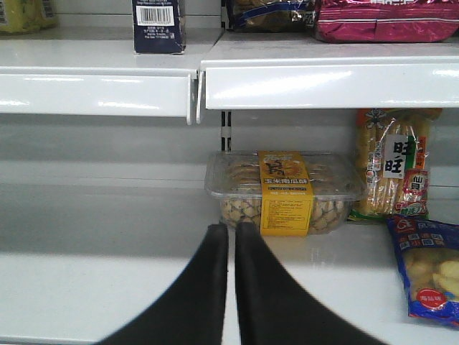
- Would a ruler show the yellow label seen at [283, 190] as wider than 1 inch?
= Yes.
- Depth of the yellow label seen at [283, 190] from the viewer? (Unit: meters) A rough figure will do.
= 0.53
